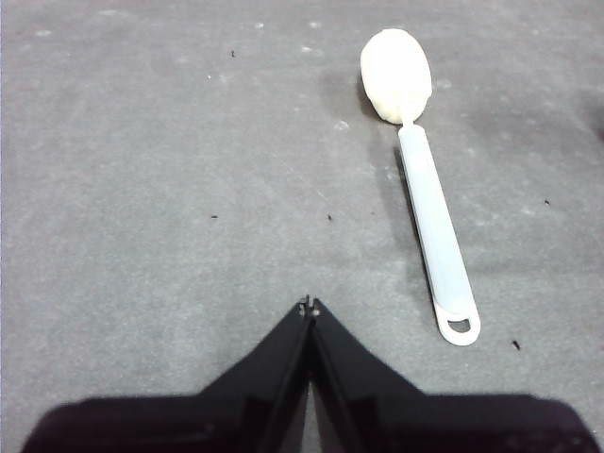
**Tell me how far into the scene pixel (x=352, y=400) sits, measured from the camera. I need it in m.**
Close to 0.073 m.

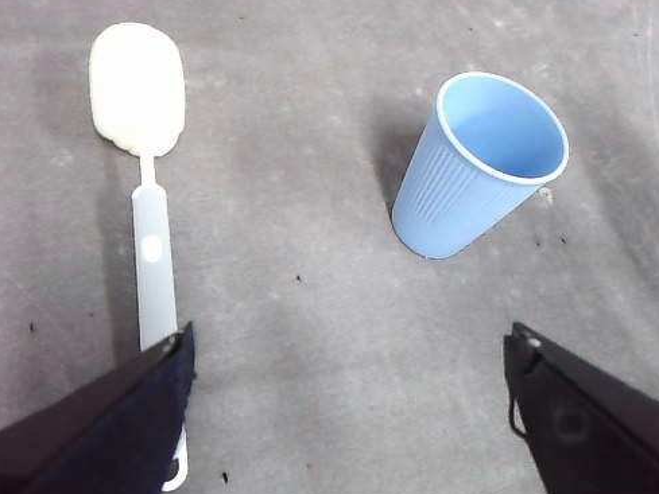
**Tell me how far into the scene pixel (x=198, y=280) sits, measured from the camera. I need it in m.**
Close to 0.361 m.

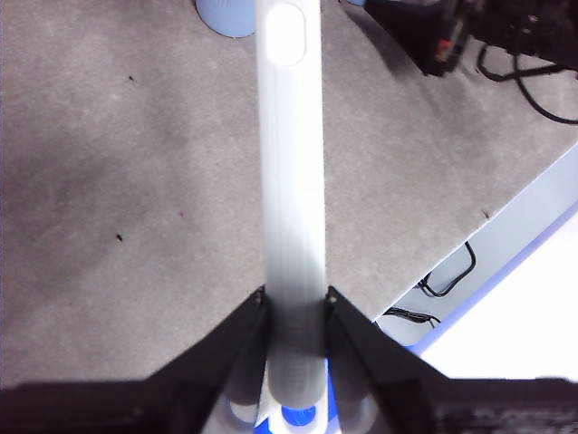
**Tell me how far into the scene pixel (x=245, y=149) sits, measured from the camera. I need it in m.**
Close to 0.325 m.

